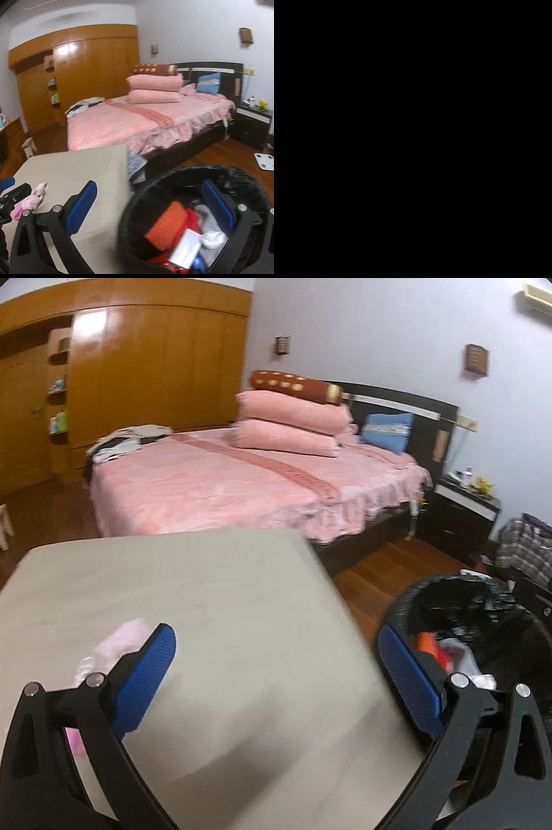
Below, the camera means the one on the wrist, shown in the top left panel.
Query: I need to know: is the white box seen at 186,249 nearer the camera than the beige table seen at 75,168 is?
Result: Yes.
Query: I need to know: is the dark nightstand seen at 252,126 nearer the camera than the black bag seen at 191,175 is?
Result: No.
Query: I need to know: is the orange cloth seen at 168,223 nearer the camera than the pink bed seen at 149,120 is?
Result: Yes.
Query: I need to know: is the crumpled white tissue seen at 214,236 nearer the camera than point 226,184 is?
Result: Yes.
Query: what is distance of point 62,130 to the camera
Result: 103.3 inches.
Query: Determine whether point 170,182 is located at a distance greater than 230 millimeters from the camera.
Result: Yes.
